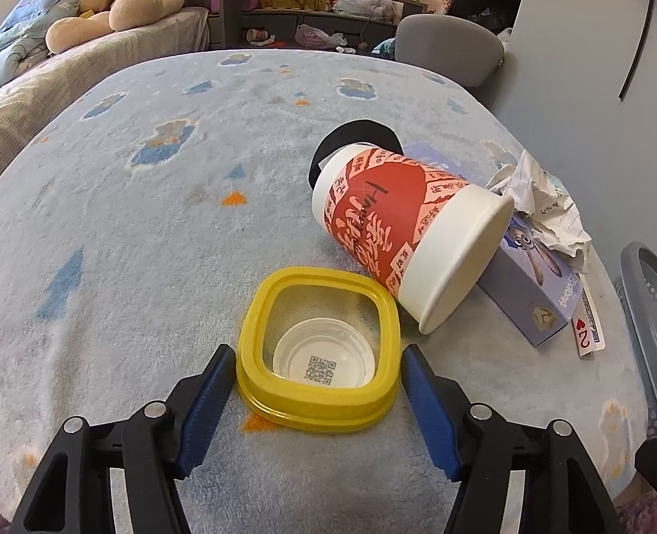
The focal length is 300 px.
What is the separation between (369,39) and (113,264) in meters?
1.537

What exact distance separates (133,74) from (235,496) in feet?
1.959

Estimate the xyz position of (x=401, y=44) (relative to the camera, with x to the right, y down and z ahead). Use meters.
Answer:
(0.225, -0.670, 0.701)

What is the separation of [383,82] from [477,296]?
356 millimetres

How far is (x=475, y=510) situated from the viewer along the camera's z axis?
0.041 m

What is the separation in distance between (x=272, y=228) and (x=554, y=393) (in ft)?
0.626

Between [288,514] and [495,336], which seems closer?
[288,514]

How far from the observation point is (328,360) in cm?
12.1

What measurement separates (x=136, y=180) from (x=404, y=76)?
43.9 centimetres

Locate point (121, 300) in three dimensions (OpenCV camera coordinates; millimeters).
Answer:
(-107, 16, 127)

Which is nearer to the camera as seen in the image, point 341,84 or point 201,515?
point 201,515

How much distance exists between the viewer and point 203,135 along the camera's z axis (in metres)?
0.228

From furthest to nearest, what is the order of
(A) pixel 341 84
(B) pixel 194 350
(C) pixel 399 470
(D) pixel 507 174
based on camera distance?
(A) pixel 341 84, (D) pixel 507 174, (B) pixel 194 350, (C) pixel 399 470

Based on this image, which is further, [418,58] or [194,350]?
[418,58]

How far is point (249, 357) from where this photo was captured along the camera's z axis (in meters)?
0.103

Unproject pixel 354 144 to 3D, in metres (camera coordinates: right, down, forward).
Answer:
(0.013, -0.061, 0.141)

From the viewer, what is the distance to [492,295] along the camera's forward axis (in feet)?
0.509

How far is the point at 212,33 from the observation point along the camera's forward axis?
3.431 ft

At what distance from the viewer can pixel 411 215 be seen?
10.7cm

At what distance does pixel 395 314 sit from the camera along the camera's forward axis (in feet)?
0.397

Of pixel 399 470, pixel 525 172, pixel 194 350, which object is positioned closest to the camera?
pixel 399 470

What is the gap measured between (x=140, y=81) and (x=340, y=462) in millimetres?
529

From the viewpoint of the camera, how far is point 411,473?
0.321 ft
